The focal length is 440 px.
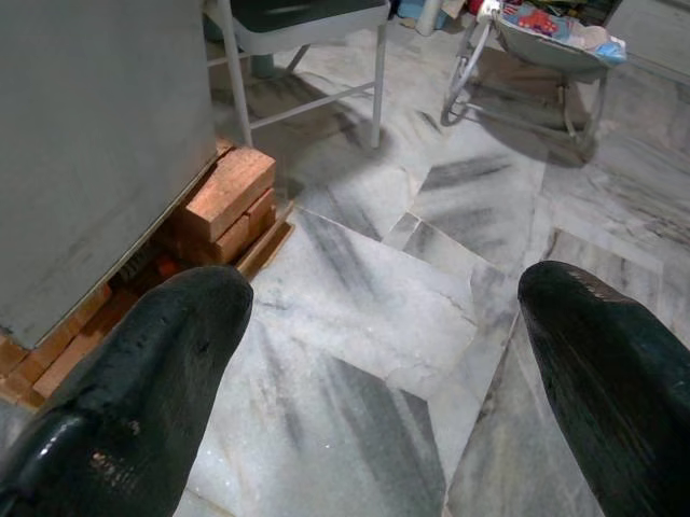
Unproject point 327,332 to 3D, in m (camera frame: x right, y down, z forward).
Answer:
(-0.037, 0.159, 0.898)

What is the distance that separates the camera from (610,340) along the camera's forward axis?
69 mm

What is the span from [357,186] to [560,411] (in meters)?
1.090

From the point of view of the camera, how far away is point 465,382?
88.5 cm

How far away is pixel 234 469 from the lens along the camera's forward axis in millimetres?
727

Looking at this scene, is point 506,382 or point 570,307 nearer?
point 570,307

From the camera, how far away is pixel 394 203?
1.144 metres

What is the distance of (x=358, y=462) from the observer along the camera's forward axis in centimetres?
76.6

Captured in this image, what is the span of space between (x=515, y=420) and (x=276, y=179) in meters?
0.775

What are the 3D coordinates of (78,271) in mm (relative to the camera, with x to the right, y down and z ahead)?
(-352, 23, 575)

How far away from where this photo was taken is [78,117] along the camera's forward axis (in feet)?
1.588

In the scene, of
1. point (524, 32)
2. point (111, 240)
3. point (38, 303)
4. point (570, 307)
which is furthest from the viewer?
point (524, 32)

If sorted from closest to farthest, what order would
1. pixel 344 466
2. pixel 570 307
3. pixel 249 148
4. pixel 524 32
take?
pixel 570 307 < pixel 344 466 < pixel 249 148 < pixel 524 32

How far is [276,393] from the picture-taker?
81.0cm

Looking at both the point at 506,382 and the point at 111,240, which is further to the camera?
the point at 506,382

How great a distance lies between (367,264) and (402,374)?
26.5 cm

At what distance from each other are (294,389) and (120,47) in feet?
1.997

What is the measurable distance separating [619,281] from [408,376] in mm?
649

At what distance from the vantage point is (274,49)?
83.5cm

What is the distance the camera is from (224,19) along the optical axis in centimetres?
77.4

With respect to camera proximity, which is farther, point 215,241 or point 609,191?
point 609,191

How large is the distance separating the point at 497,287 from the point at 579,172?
0.590 metres

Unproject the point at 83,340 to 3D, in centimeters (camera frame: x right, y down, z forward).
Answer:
(-43.6, 14.3, 72.5)
